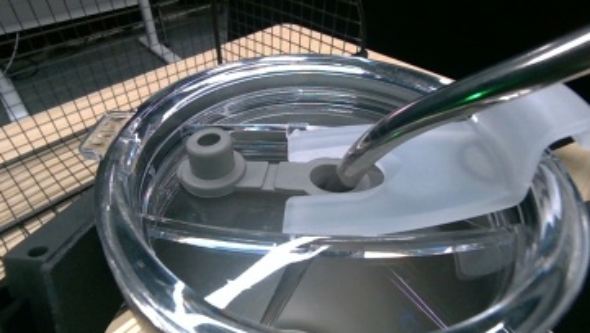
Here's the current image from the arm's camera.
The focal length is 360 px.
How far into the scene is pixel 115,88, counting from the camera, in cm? 45.9cm
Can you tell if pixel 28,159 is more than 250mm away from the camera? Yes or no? yes
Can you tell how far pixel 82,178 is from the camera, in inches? 12.9in
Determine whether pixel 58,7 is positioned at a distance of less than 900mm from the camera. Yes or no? no
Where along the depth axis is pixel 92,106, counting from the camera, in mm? 420mm
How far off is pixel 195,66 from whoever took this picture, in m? 0.510m
